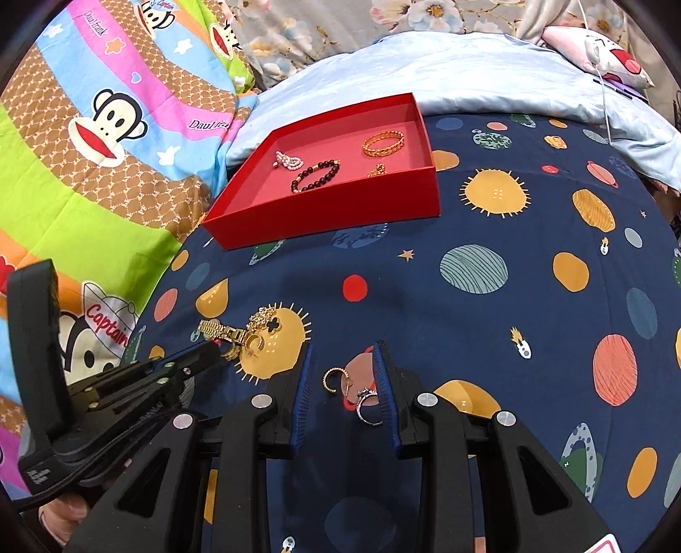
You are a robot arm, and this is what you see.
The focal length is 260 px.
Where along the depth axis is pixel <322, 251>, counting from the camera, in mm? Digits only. 223
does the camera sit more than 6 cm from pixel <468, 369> Yes
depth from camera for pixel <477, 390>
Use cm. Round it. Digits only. 13
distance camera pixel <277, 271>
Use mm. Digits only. 235
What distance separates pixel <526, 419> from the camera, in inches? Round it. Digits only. 4
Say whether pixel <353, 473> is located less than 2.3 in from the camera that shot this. No
